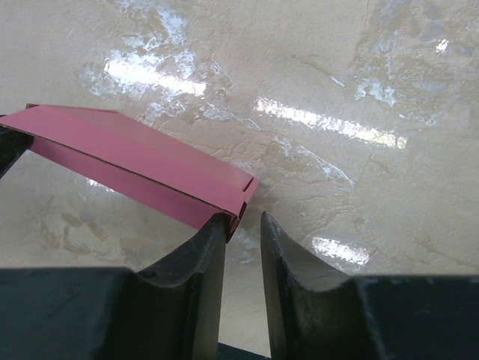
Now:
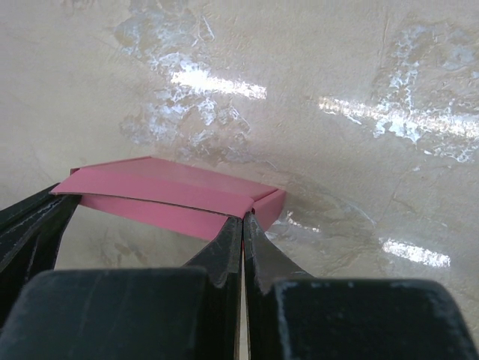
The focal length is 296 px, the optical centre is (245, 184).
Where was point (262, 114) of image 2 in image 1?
[246, 70]
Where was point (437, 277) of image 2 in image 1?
[405, 233]
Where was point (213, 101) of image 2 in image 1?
[193, 53]
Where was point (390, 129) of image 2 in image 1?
[370, 92]
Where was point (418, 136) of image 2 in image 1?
[394, 100]
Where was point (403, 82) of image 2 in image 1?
[384, 49]
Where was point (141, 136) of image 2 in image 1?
[102, 88]
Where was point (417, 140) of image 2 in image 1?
[393, 104]
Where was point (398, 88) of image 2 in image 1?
[379, 53]
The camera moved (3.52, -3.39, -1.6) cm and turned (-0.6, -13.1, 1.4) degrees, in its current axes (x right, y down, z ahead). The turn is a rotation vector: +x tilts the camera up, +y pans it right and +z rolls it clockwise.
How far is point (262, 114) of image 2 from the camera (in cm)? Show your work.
Same point in image 1: (246, 70)
Lens distortion: small
Without the rotation = (246, 70) rotated by (0.6, 13.1, -1.4) degrees = (312, 63)
Parallax in y = 63 - 114 = -51 px
Pixels from centre = 63 - 184 = -121 px
Depth = (focal length × move down - pixels from centre × move ahead) / parallax = (296 × (-3.39) - (-121) × (-1.6)) / (-51) = (-1003.44 - 193.6) / (-51) = -1197.04 / (-51) = 23.5 cm
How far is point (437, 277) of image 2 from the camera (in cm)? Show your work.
Same point in image 1: (405, 233)
Lens distortion: small
Without the rotation = (405, 233) rotated by (0.6, 13.1, -1.4) degrees = (508, 233)
Parallax in x = 508 - 437 = 71 px
Pixels from centre = 508 - 245 = 263 px
Depth = (focal length × move right - pixels from centre × move ahead) / parallax = (296 × 3.52 - 263 × (-1.6)) / 71 = (1041.92 - (-420.8)) / 71 = 1462.72 / 71 = 20.6 cm
